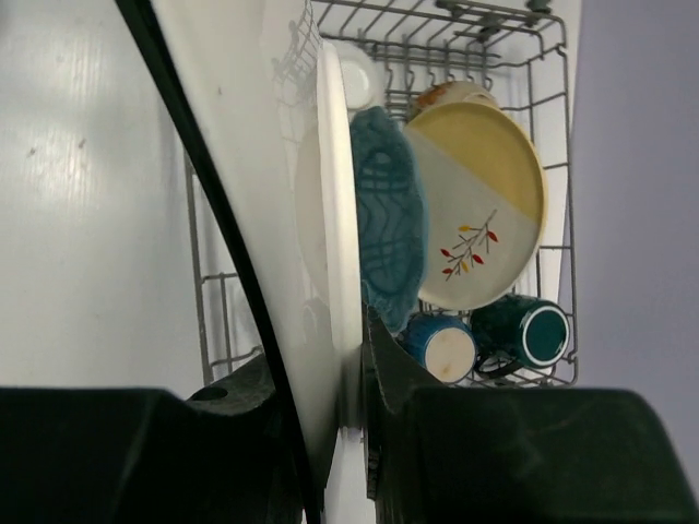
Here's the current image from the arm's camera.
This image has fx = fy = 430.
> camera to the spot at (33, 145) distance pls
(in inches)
15.5
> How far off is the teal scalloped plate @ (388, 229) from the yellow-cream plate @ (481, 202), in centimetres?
9.6
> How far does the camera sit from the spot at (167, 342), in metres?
0.438
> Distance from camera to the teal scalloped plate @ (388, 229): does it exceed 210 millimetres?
yes
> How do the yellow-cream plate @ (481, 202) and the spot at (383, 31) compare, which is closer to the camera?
yellow-cream plate @ (481, 202)
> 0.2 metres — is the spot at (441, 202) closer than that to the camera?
no
